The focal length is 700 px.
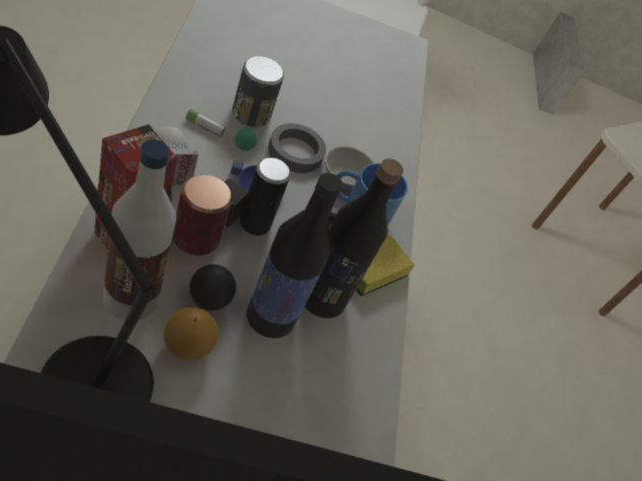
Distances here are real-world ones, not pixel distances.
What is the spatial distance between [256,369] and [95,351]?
0.711 feet

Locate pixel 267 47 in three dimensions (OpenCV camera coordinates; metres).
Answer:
(-0.112, -0.404, 1.466)

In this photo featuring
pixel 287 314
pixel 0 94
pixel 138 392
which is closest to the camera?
pixel 0 94

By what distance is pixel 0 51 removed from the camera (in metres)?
0.697

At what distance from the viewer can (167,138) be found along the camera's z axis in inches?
45.08

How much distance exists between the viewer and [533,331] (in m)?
2.154

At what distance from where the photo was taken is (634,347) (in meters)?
2.240

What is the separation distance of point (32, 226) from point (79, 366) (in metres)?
1.082

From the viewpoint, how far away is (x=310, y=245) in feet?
2.888

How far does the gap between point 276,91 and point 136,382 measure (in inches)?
22.99

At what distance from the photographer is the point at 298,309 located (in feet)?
3.231

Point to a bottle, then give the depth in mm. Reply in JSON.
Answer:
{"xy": [142, 231], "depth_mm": 839}

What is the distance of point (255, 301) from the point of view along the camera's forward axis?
99.8 centimetres

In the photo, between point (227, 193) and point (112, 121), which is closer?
point (227, 193)

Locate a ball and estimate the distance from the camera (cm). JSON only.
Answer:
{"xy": [246, 139], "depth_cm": 122.6}

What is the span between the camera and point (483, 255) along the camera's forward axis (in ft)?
7.544

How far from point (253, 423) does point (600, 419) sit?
1.436 m

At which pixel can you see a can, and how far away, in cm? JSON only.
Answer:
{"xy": [264, 196], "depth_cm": 106.6}

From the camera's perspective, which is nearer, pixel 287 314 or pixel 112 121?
pixel 287 314

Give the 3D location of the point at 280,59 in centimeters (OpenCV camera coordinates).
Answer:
(-8.4, -37.6, 145.4)
